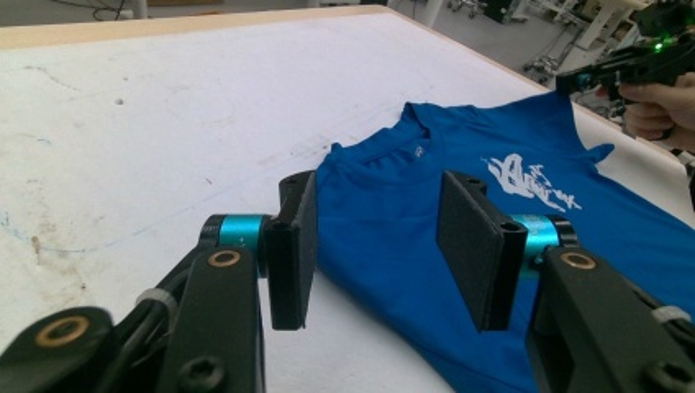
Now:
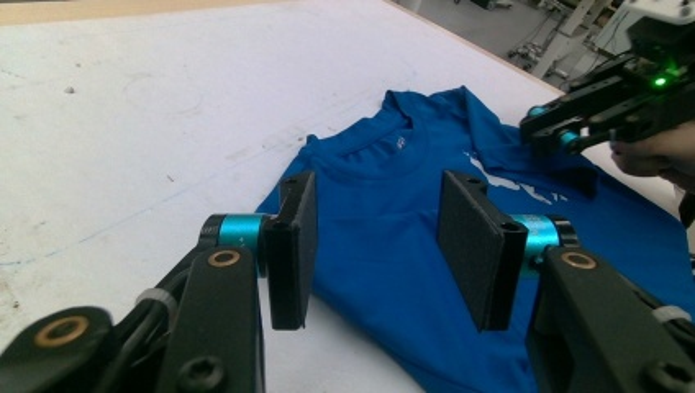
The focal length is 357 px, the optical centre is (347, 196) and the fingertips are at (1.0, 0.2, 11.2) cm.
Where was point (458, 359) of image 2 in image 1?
[474, 349]
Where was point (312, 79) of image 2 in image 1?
[334, 91]
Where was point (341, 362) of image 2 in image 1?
[366, 349]
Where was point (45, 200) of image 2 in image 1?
[102, 198]
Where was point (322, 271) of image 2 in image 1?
[346, 265]
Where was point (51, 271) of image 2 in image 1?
[110, 258]
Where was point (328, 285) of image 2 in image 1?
[353, 278]
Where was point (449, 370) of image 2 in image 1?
[466, 359]
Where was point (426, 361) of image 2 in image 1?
[445, 349]
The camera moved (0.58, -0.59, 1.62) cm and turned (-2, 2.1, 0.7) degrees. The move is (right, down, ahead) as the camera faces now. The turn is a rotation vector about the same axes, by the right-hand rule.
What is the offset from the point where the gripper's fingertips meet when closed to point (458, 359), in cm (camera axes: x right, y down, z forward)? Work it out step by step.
Same point in image 1: (474, 349)
Lens distortion: small
Corrected for the turn = (474, 349) rotated by (2, -2.1, -0.7) degrees = (460, 331)
Disparity in y = 331 - 359 = -28 px
Pixels from centre = 331 - 196 = 135 px
Depth = (focal length * move down - pixels from centre * move ahead) / disparity = (357 * (-0.59) - 135 * 1.62) / (-28) = (-210.63 - 218.7) / (-28) = -429.33 / (-28) = 15.3 cm
Right of the camera = (x - centre x) * depth / focal length = (458 - 347) * 15.3 / 357 = 4.8 cm
Down from the camera = (y - centre y) * depth / focal length = (359 - 196) * 15.3 / 357 = 7.0 cm
From the fingertips = (right, down, depth) - fingertips = (4.8, 7.0, 15.3) - (1.0, 0.2, 11.2) = (3.8, 6.8, 4.1) cm
Would the fingertips close on that exact spot? no
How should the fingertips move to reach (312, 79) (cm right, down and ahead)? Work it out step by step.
Same point in image 1: (334, 91)
Lens distortion: small
Corrected for the turn = (334, 91) rotated by (2, -2.1, -0.7) degrees = (319, 77)
Disparity in x = 319 - 312 = 7 px, too small to triangulate
Depth by eye: about 33.4 cm
Right of the camera = (x - centre x) * depth / focal length = (312 - 347) * 33.4 / 357 = -3.3 cm
Down from the camera = (y - centre y) * depth / focal length = (79 - 196) * 33.4 / 357 = -10.9 cm
From the fingertips = (right, down, depth) - fingertips = (-3.3, -10.9, 33.4) - (1.0, 0.2, 11.2) = (-4.3, -11.1, 22.2) cm
Would the fingertips close on that exact spot? no
